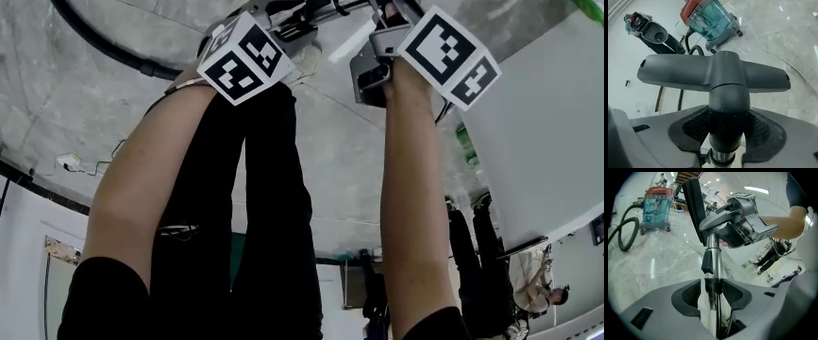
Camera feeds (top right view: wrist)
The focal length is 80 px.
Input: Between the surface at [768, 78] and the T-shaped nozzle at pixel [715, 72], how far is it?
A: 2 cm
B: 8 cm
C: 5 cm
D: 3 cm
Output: B
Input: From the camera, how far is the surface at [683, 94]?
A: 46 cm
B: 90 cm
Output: B
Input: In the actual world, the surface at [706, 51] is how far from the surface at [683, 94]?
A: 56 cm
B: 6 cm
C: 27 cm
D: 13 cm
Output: A
